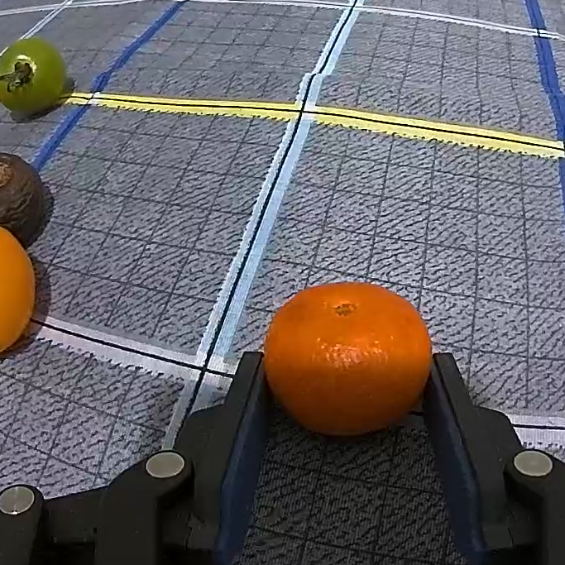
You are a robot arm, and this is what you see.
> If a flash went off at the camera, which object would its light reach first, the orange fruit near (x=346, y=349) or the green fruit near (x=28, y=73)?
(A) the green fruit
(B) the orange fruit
(B) the orange fruit
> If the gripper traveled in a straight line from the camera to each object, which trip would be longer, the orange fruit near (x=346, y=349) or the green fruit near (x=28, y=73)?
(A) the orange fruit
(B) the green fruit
(B) the green fruit
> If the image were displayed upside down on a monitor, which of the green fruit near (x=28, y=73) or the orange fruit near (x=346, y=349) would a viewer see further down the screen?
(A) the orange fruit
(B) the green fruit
(B) the green fruit
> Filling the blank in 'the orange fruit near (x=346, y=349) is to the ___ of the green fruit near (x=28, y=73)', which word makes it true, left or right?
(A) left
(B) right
(B) right
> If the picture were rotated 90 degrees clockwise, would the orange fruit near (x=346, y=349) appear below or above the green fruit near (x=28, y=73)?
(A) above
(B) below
(B) below
